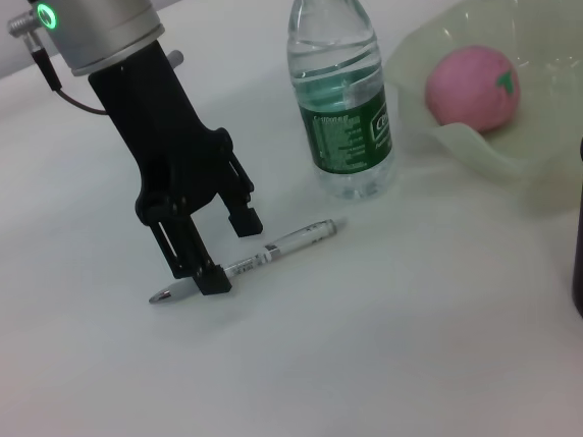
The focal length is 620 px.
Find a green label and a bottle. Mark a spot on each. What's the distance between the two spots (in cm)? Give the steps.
Green label: pixel (351, 141), depth ~ 41.9 cm
Bottle: pixel (334, 58), depth ~ 38.7 cm
Offset across the image ~ 5.0 cm
Depth offset = 41.9 - 38.7 = 3.2 cm
Total distance = sqrt(offset across the image**2 + depth offset**2) = sqrt(5.0**2 + 3.2**2) = 5.9 cm
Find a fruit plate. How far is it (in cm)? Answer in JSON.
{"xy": [534, 28], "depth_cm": 50.7}
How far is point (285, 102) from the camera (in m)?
0.585
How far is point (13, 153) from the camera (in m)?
0.642
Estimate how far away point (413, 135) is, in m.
0.498
